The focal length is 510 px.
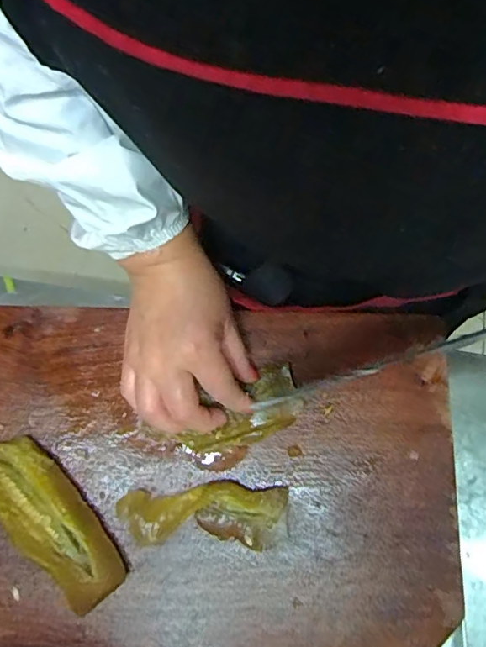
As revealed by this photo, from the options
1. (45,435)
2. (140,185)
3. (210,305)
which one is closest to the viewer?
(140,185)

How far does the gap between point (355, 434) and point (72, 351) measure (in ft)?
0.771

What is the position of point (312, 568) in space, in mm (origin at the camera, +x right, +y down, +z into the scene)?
(52, 182, 389)

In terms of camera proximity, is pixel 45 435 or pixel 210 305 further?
pixel 45 435

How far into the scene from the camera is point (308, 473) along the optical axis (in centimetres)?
40.4

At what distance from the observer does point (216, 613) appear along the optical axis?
385 millimetres

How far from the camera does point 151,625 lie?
38.2cm

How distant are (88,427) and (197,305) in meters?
0.139

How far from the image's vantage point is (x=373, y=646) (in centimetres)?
38.0

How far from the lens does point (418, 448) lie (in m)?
0.404

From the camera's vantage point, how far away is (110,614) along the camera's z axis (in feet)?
1.256

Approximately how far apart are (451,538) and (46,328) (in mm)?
356

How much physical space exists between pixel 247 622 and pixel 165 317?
23.0 centimetres

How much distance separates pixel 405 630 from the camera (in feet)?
1.250

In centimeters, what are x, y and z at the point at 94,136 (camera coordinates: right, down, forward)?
(-8.7, -11.0, 29.8)

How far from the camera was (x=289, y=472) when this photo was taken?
0.402 m

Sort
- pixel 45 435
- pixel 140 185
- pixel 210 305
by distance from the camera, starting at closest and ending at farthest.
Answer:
pixel 140 185 → pixel 210 305 → pixel 45 435

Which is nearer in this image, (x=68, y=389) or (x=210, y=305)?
(x=210, y=305)

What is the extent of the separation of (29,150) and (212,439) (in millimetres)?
240

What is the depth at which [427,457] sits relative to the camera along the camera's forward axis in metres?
0.402

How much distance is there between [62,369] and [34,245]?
1.032 m

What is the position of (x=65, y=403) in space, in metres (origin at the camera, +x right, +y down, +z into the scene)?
(-0.140, 0.063, 0.409)
